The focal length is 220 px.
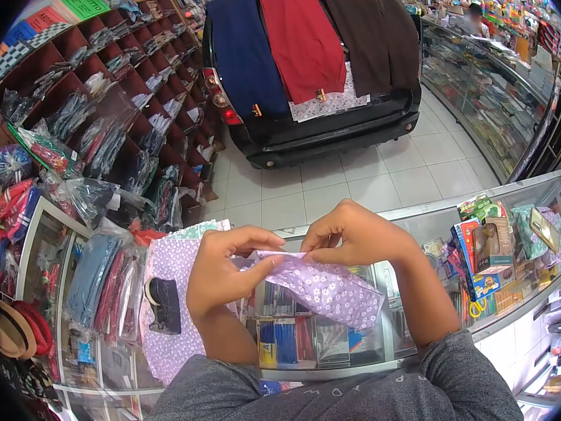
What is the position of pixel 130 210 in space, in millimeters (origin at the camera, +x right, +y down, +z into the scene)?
(-897, 5, 1056)

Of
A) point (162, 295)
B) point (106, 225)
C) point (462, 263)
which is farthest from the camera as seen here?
point (106, 225)

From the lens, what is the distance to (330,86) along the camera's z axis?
1031 mm

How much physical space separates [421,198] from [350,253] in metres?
1.603

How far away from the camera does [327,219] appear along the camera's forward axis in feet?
0.806

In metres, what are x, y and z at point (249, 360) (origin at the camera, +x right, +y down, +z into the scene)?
(-0.062, 0.285, 0.333)

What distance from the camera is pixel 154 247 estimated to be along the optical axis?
0.612m

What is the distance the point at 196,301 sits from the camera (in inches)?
9.25

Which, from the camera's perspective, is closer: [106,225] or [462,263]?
[462,263]

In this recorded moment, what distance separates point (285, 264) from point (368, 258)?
113 millimetres

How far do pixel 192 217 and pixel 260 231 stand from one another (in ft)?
5.826

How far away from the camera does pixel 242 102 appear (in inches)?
45.33

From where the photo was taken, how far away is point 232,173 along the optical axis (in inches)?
89.00

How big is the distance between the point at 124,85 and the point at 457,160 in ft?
9.440

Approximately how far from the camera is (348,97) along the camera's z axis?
1.112 metres

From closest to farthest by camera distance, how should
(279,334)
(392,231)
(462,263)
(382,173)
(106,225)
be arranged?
(392,231), (462,263), (279,334), (106,225), (382,173)

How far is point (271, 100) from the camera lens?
1122 millimetres

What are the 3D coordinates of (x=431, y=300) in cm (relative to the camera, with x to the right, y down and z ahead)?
(21.0, 12.8, 22.8)

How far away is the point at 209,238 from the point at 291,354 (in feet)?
1.753

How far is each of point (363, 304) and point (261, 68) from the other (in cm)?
114.8

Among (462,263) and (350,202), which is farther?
(462,263)

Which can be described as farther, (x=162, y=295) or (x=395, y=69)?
(x=395, y=69)

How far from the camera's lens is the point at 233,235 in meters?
0.234
